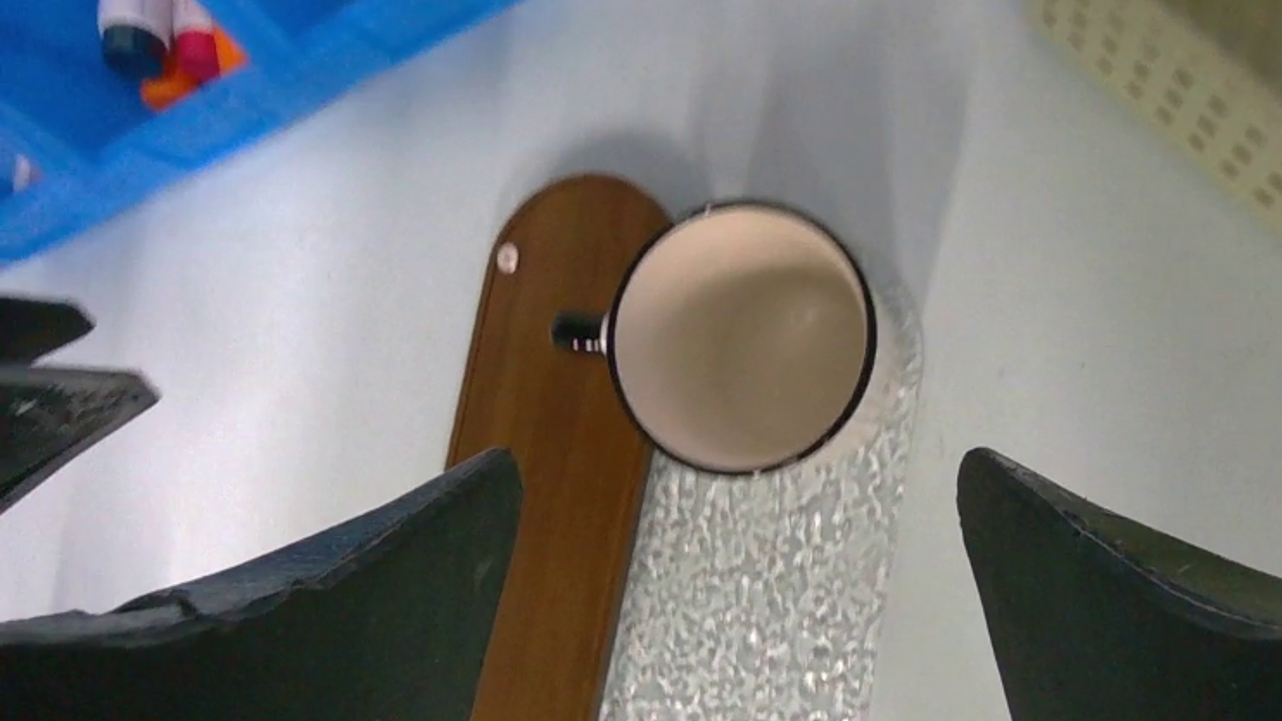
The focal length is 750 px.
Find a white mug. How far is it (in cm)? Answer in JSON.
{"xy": [740, 336], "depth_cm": 30.0}
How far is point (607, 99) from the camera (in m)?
0.371
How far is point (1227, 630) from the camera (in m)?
0.068
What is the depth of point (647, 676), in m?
0.335
